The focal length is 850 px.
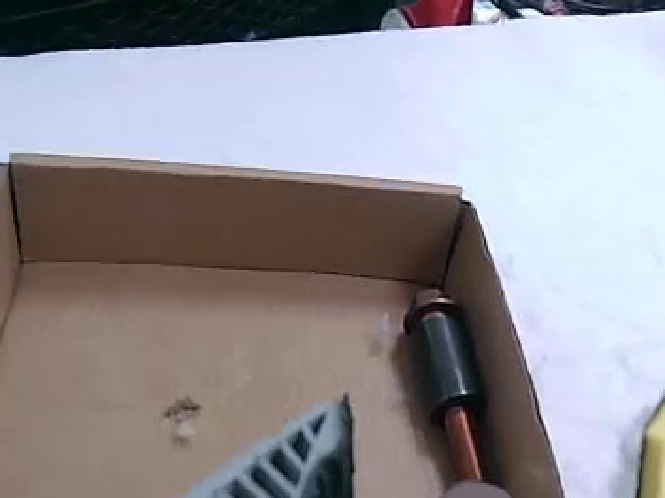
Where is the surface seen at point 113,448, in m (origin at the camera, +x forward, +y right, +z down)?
(0.256, -0.064, 0.058)

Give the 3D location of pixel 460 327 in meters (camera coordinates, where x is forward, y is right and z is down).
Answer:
(0.282, 0.043, 0.026)

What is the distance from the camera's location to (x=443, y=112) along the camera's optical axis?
1.342 ft

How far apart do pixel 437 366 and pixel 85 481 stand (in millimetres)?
109

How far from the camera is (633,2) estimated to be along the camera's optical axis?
1871mm

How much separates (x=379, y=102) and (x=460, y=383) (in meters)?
0.186

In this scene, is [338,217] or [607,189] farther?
[607,189]

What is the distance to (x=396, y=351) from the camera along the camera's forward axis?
0.292m

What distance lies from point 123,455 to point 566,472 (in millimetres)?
135

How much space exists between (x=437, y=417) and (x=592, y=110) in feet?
0.720

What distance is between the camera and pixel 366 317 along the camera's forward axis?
30.3cm

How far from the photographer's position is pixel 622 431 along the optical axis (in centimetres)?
27.5

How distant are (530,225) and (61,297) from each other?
0.184m

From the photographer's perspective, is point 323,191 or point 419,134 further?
point 419,134

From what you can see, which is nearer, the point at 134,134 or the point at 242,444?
the point at 242,444

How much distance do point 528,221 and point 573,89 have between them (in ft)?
0.379

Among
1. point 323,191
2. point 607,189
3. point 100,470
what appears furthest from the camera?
point 607,189

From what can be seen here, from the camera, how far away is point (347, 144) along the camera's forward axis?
0.383 m

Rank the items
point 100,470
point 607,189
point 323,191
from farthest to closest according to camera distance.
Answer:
point 607,189
point 323,191
point 100,470

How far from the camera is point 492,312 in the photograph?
0.267m

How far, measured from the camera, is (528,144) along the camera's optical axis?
0.395m

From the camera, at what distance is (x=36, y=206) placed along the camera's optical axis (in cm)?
29.7

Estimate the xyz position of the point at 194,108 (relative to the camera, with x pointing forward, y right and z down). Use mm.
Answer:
(393, -62, -64)
